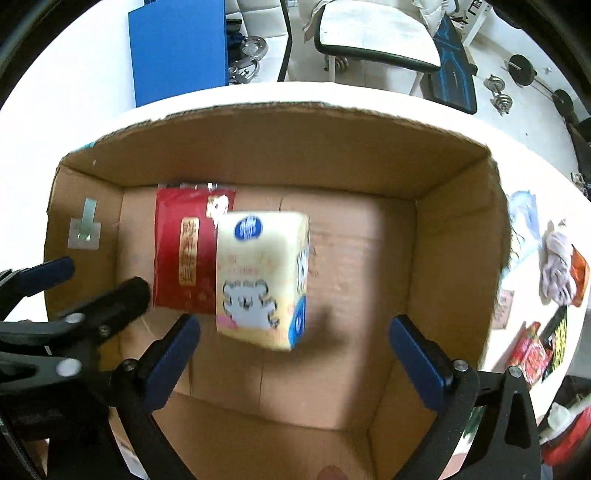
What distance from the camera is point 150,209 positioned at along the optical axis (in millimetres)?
220

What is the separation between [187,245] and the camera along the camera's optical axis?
0.196 metres

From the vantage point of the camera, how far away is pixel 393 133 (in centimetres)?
10.2

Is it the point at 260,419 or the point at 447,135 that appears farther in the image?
the point at 260,419

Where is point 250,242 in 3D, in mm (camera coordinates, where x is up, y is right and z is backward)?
(6, -31, -163)

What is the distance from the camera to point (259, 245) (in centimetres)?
16.2

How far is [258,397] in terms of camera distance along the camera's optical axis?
21.7cm

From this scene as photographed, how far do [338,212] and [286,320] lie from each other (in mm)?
107

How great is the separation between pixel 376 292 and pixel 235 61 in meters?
0.740

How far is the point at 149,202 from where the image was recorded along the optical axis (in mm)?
219

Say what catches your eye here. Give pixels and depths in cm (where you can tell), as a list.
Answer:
- blue board [177, 48]
- box [454, 229]
- blue pouch [523, 218]
- red pouch [185, 255]: 19.6 cm
- tissue pack [262, 277]: 16.1 cm
- bundled cloth [558, 266]

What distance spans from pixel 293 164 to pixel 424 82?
1.260 metres

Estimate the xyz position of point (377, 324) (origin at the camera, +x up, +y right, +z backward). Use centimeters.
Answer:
(-7.1, 8.1, -20.2)

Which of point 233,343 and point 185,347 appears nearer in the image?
point 185,347

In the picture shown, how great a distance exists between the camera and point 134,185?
8.49 inches

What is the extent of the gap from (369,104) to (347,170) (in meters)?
0.070

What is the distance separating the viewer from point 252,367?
217 mm

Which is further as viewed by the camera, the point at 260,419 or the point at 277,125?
the point at 260,419
